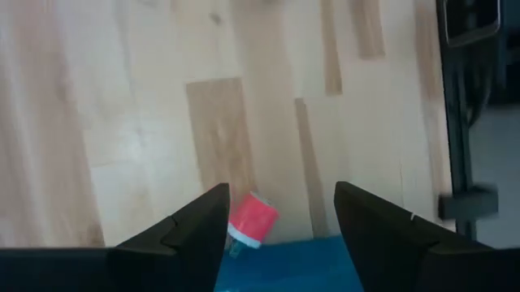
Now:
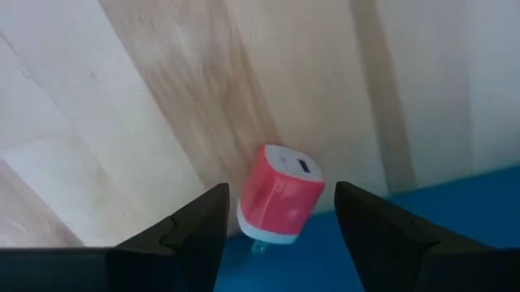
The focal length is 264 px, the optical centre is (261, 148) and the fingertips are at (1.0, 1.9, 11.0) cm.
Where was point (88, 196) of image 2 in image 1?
[129, 207]
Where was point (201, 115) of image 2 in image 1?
[218, 167]
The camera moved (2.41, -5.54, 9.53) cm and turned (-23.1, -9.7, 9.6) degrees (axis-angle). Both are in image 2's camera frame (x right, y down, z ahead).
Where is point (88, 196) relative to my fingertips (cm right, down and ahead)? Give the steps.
Same point in image 1: (129, 207)
Lens distortion: small
Without the rotation = (129, 207) rotated by (23.1, 9.7, -9.6) degrees = (185, 115)
Parallax in x = 185 - 88 = 97 px
Pixels from centre = 185 - 261 = -76 px
Depth = (focal length * move right - pixels from centre * move ahead) / parallax = (264 * 2.41 - (-76) * 9.53) / 97 = (636.24 - (-724.28)) / 97 = 1360.52 / 97 = 14.0 cm
Right of the camera = (x - centre x) * depth / focal length = (88 - 261) * 14.0 / 264 = -9.2 cm
Down from the camera = (y - centre y) * depth / focal length = (196 - 148) * 14.0 / 264 = 2.5 cm
Offset = (right, down, depth) - fingertips = (-9.2, 2.5, 14.0) - (1.0, 1.9, 11.0) = (-10.2, 0.6, 3.0) cm
Between the fingers? no
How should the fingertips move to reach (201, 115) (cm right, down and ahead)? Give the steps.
Same point in image 1: (218, 167)
Lens distortion: small
Without the rotation = (218, 167) rotated by (23.1, 9.7, -9.6) degrees = (257, 61)
Parallax in x = 257 - 201 = 56 px
Pixels from centre = 257 - 261 = -4 px
Depth = (focal length * move right - pixels from centre * move ahead) / parallax = (264 * 2.41 - (-4) * 9.53) / 56 = (636.24 - (-38.12)) / 56 = 674.36 / 56 = 12.0 cm
Right of the camera = (x - centre x) * depth / focal length = (201 - 261) * 12.0 / 264 = -2.7 cm
Down from the camera = (y - centre y) * depth / focal length = (115 - 148) * 12.0 / 264 = -1.5 cm
Offset = (right, down, depth) - fingertips = (-2.7, -1.5, 12.0) - (1.0, 1.9, 11.0) = (-3.7, -3.4, 1.0) cm
Between the fingers? no
